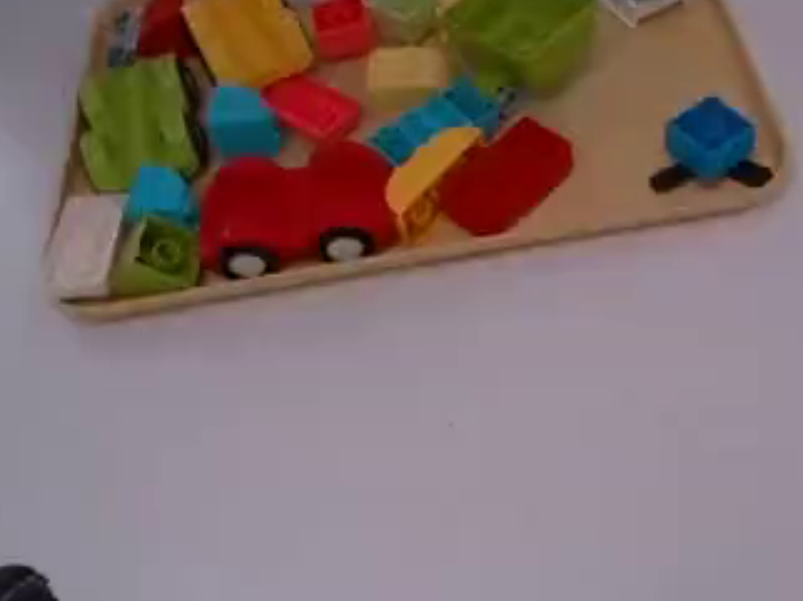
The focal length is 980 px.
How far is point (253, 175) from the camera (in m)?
0.481
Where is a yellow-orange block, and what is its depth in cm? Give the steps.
Location: (250, 33)
Opposite edges: (199, 50), (295, 15)
Apparent size = √((295 - 199)² + (50 - 15)²) = 102 px
True size ≈ 5.9 cm
Depth = focal length × true size / apparent size = 980 × 5.9 / 102 = 56.7 cm
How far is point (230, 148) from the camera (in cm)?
52.5
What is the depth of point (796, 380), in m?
0.420
